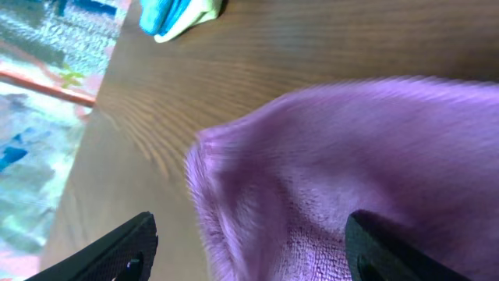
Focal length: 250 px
Operator: Measure how far the purple cloth near (378,147) is from the gripper's fingertips.
Robot: About 2.7in
